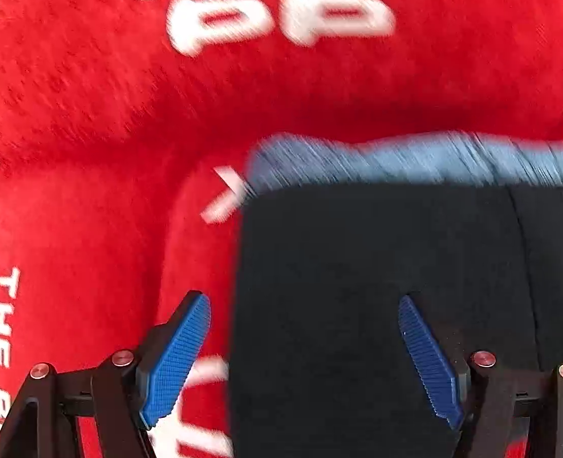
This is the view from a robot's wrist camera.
Operator: Find the depth of the surface at (384, 198).
Robot: ~0.177 metres.
Operator: i need the depth for the surface at (471, 131)
Robot: ~0.235 metres.
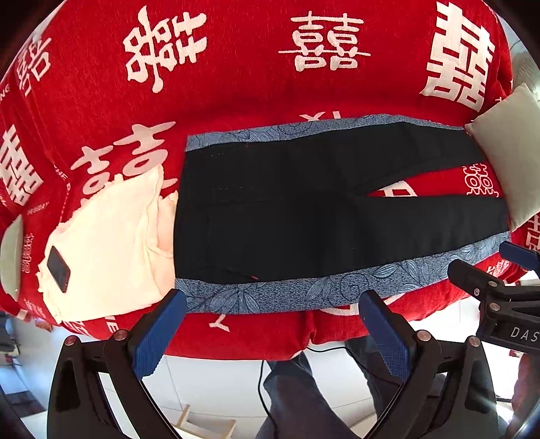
Operator: Find the depth of the surface at (398, 148).
Robot: ~0.356 metres.
Operator: i need the depth for the surface at (402, 164)
Robot: ~0.345 metres.
